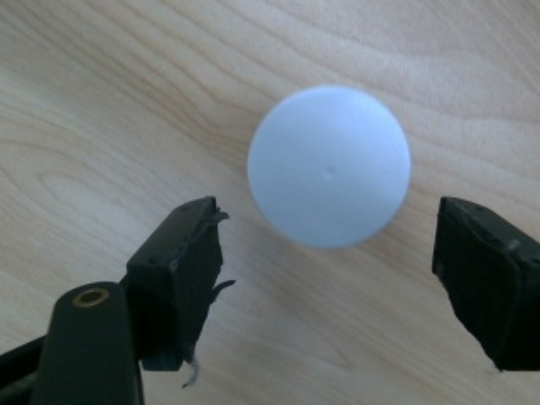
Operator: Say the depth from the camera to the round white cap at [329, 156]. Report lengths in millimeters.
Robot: Roughly 88 mm.
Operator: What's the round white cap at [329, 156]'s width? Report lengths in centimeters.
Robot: Around 3.9 cm, I'd say.
